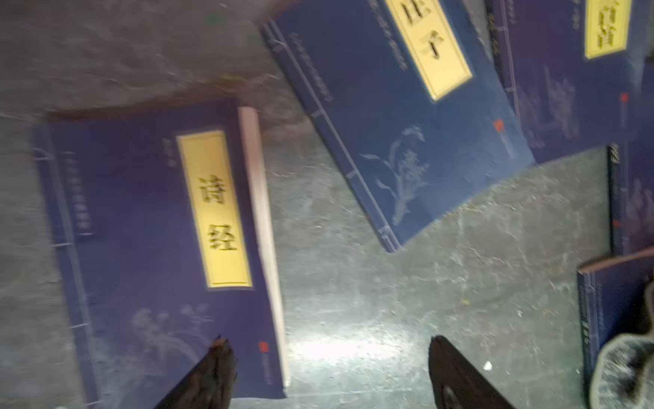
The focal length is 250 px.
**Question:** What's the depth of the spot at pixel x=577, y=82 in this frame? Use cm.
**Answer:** Maybe 23.0 cm.

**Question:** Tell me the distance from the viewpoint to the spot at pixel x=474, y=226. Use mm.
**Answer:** 234 mm.

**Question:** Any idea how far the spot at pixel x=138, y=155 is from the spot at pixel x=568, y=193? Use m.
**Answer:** 0.382 m

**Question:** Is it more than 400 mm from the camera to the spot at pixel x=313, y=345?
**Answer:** no

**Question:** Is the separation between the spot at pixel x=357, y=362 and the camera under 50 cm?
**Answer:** yes

